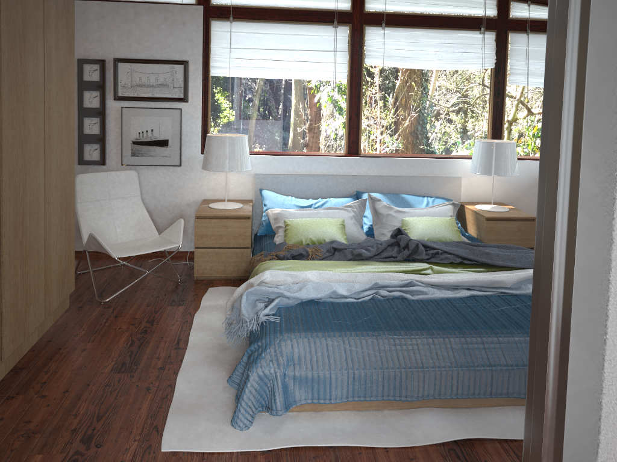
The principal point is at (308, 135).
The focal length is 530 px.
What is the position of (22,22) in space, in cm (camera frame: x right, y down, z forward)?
(-130, -52, 239)

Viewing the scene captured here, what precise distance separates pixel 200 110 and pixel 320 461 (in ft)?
10.1

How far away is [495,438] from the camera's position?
7.16 feet

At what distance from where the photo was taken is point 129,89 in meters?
4.47

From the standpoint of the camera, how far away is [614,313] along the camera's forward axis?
2.14 ft

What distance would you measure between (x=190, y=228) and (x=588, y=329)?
424 cm

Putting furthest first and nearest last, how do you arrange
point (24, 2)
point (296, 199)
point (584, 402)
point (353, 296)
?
point (296, 199) > point (353, 296) > point (24, 2) > point (584, 402)

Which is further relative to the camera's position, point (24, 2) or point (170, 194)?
point (170, 194)

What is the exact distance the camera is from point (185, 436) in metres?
2.15

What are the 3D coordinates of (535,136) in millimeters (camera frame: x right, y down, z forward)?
(2157, 5, 4999)

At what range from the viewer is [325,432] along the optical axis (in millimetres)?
2196

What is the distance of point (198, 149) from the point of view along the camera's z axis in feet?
15.0

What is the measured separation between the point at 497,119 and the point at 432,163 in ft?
2.60

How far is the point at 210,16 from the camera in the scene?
15.2ft

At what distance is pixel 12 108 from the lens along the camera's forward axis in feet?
7.58

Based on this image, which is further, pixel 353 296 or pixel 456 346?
pixel 353 296

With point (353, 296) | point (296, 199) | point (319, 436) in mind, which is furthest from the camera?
point (296, 199)

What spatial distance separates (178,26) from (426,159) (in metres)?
2.48

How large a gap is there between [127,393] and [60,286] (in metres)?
0.80

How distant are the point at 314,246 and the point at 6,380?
1931 mm

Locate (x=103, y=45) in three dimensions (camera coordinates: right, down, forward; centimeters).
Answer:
(-174, -77, 445)

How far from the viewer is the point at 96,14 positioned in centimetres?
443

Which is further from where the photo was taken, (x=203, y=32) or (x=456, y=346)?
(x=203, y=32)
